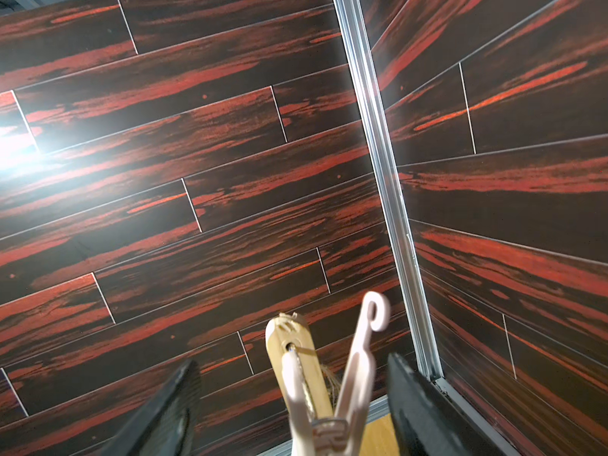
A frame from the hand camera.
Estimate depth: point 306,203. 0.586m
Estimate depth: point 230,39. 0.510m
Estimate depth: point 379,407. 0.639m
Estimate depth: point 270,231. 0.577m
